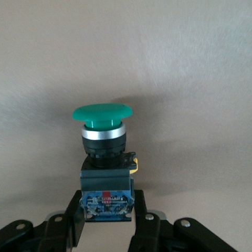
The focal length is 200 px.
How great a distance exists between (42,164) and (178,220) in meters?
0.119

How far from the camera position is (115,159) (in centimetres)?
13.5

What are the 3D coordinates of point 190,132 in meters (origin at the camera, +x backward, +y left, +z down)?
(-0.159, -0.050, 0.005)

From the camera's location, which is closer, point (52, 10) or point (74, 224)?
point (74, 224)

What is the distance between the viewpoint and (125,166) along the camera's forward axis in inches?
5.40

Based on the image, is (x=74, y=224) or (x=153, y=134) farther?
(x=153, y=134)

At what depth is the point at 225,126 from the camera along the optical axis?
156 mm

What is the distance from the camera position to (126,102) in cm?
15.7

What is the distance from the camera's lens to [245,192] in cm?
16.7

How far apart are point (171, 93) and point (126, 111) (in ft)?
0.143

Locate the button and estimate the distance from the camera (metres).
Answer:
(103, 117), 0.125 metres

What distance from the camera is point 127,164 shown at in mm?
140

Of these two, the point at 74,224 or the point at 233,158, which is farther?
the point at 233,158

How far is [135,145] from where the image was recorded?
0.164 metres

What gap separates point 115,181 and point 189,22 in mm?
121

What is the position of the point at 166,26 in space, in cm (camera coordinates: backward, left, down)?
(-14.3, -2.8, -7.0)

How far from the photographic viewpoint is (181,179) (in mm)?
168

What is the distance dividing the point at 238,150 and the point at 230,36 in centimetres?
8.4
